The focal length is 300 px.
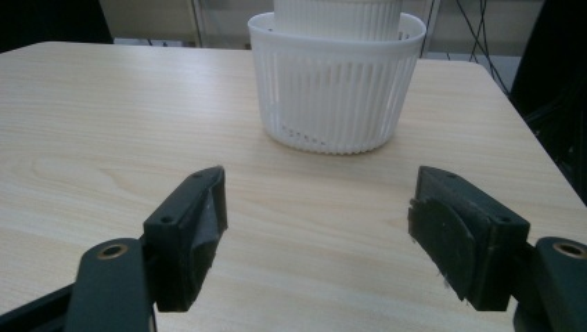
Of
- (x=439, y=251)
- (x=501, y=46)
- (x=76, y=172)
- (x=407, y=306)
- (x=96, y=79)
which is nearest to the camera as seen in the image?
(x=439, y=251)

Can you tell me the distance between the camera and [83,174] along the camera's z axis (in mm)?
250

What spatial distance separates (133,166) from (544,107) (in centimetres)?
134.5

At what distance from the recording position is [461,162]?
253 millimetres

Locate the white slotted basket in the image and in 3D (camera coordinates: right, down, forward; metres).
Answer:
(335, 90), at (0.032, -0.056, 0.219)

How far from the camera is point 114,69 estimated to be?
0.45 m

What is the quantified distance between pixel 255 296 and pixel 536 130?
1.37 metres

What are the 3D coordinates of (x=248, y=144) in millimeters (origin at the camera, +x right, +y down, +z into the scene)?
(-41, -21, 281)

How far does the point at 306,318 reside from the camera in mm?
153

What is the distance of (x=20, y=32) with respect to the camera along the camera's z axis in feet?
3.96

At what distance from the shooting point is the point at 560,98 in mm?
1033

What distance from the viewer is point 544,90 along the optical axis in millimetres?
1084

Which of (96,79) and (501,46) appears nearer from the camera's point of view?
(96,79)

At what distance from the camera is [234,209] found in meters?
0.21

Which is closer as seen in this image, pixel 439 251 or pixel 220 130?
pixel 439 251

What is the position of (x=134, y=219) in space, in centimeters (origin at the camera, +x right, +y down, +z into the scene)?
(-11.0, 3.6, 20.9)

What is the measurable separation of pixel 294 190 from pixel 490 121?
228 millimetres

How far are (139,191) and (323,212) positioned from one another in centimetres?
14.2
